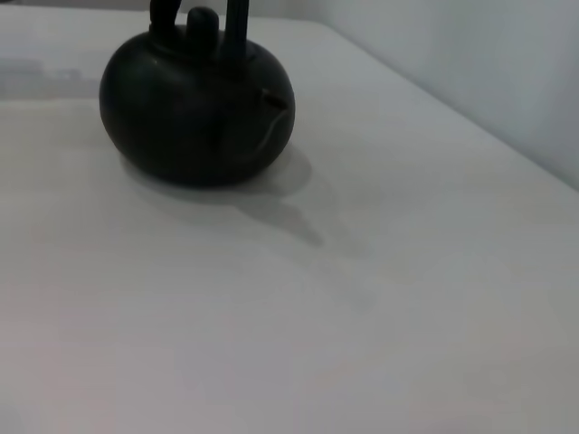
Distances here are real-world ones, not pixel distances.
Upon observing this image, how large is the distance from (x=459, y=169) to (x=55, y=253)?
30.6cm

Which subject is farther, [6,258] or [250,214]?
[250,214]

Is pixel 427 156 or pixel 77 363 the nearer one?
pixel 77 363

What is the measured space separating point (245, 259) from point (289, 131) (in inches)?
4.22

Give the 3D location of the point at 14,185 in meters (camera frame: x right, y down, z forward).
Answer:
(-0.174, -0.020, 0.341)

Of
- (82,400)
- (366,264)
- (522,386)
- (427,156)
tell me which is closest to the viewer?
(82,400)

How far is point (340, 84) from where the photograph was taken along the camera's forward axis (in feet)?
1.912

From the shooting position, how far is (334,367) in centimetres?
25.1

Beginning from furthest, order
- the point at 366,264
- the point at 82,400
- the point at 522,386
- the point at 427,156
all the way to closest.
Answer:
the point at 427,156 > the point at 366,264 > the point at 522,386 > the point at 82,400

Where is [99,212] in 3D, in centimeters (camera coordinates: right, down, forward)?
(-11.7, -0.4, 33.0)

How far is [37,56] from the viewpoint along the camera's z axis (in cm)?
53.1

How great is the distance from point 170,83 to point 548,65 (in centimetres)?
31.9

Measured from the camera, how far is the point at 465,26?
1.766 feet

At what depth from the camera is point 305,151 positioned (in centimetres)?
43.6

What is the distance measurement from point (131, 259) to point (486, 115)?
37.8cm

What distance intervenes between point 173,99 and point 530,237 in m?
0.249

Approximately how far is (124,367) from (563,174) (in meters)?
0.384

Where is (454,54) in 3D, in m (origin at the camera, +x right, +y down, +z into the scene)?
(0.160, -0.165, 0.557)

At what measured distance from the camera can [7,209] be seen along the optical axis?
0.319 meters

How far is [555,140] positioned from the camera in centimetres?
46.4

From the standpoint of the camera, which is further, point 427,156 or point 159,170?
point 427,156

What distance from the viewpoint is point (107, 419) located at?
0.213 metres

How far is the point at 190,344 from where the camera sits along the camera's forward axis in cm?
25.1
